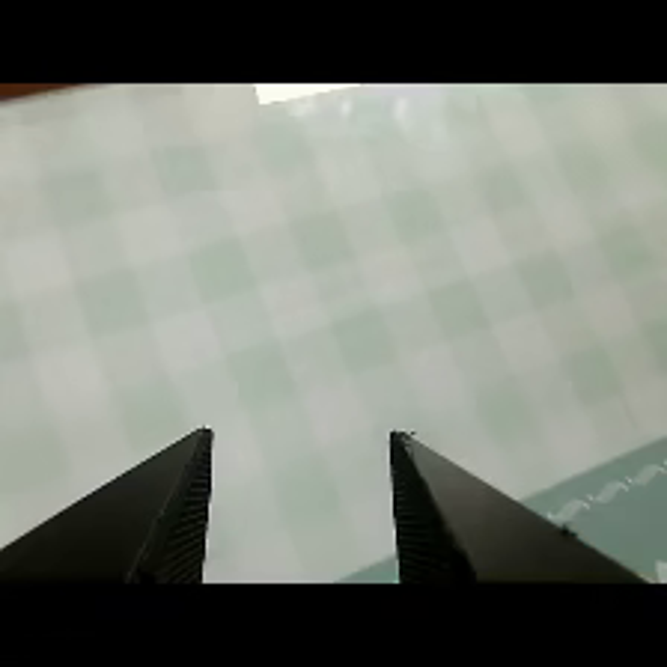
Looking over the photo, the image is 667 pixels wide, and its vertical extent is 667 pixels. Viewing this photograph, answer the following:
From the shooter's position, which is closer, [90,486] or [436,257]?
[90,486]

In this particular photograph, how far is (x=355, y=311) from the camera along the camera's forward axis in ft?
1.664

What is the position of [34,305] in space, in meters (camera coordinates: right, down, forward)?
(-0.178, -0.026, 0.461)

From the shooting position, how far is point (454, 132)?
0.568 m

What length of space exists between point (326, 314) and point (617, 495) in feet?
0.796

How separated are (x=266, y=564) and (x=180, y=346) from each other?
0.493ft

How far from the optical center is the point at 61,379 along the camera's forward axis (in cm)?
45.2

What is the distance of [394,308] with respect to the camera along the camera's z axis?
51.4 centimetres

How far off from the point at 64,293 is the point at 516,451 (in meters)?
0.326

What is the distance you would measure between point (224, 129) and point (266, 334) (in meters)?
0.160

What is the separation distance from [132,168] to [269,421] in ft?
0.664

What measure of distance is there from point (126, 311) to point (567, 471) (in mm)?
324

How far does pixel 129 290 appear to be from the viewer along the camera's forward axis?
0.478m

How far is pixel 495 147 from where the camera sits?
573mm

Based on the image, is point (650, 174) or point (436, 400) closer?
point (436, 400)

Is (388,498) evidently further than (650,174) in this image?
No

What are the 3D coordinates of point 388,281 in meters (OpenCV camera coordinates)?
(0.057, -0.046, 0.519)

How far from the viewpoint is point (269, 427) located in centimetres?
47.1

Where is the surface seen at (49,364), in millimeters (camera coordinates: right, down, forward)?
(-165, 12, 453)

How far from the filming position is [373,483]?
18.64 inches

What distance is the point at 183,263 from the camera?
491 millimetres
